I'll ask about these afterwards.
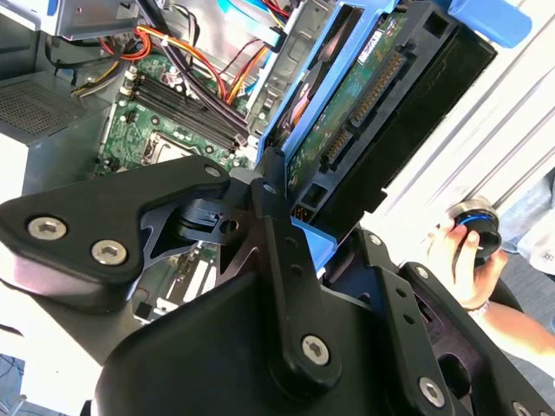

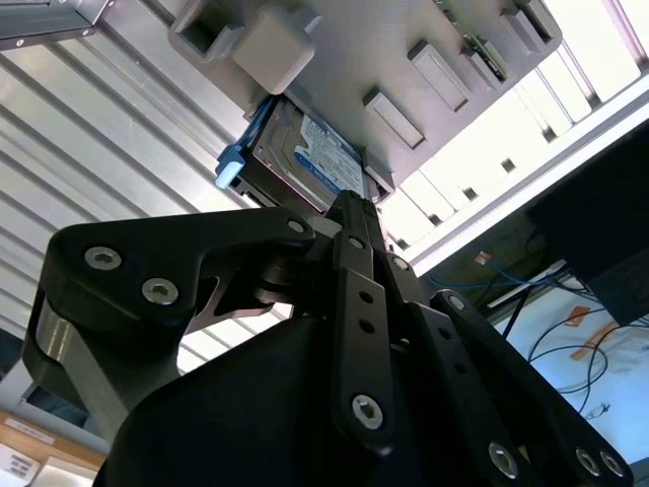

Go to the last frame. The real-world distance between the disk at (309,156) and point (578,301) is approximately 146.9 cm.
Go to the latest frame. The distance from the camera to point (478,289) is 152.4 cm.
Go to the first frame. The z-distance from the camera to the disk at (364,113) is 10.9 cm.
